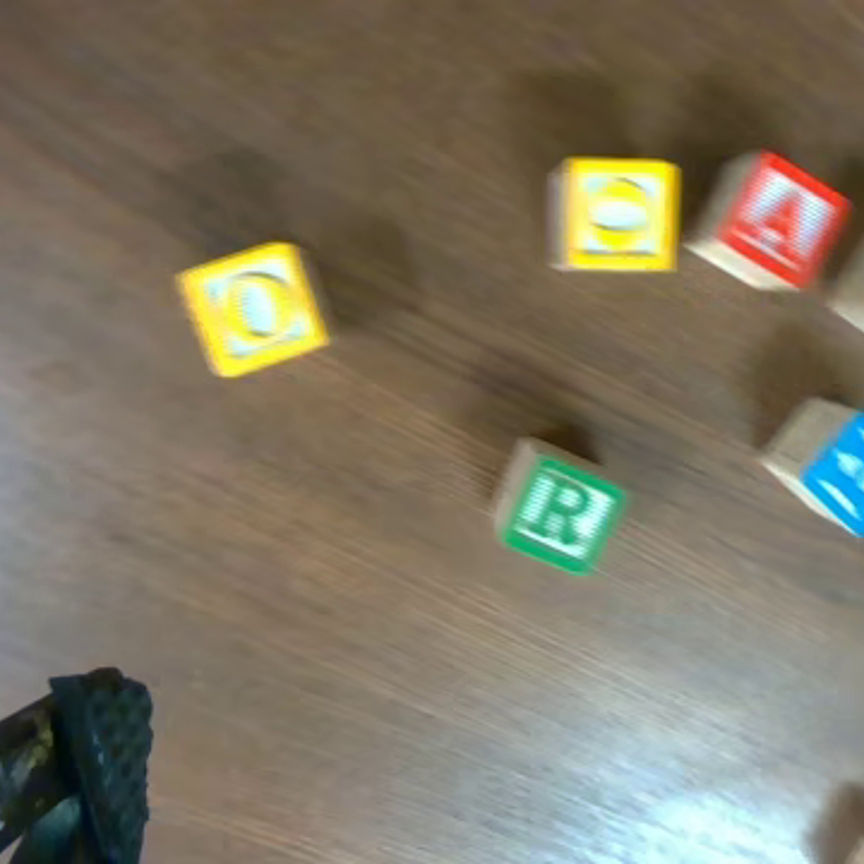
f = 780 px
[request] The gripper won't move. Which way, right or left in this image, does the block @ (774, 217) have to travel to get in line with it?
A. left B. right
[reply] A
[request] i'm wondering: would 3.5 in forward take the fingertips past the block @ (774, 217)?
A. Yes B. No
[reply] B
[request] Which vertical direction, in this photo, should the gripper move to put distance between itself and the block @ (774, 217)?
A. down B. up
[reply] A
